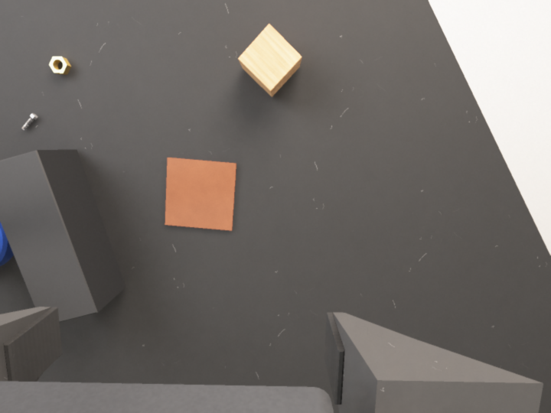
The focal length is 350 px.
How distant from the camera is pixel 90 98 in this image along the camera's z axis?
381mm

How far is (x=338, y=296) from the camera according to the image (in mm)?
415

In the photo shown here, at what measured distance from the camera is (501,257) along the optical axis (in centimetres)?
40.4

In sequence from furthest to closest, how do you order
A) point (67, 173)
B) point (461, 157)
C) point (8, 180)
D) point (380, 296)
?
point (380, 296)
point (461, 157)
point (67, 173)
point (8, 180)

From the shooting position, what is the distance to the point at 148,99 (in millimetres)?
380

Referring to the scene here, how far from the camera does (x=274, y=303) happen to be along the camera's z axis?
1.369ft

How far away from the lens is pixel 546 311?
0.414 meters

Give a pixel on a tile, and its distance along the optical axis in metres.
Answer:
(200,193), 0.393 metres

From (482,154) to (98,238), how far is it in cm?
42.9

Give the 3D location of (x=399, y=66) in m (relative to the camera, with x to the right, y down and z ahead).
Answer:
(0.130, -0.147, 0.371)

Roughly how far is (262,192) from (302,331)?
0.572 ft

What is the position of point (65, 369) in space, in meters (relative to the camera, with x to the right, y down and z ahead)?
(-0.259, 0.201, 0.436)

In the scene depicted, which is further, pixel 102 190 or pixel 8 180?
pixel 102 190

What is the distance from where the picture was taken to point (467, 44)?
1166 millimetres

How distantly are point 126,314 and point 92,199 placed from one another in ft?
0.469

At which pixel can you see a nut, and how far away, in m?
[55, 65], 0.371 m

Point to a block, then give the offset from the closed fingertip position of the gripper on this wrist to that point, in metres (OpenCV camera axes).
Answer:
(270,60), offset (0.024, -0.180, 0.210)

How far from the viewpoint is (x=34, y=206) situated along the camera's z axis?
33.3 centimetres

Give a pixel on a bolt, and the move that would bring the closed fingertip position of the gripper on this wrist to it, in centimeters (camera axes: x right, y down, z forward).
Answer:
(29, 121), offset (-23.7, -13.6, 26.0)

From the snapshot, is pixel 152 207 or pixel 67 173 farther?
pixel 152 207

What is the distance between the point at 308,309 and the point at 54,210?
28.6cm
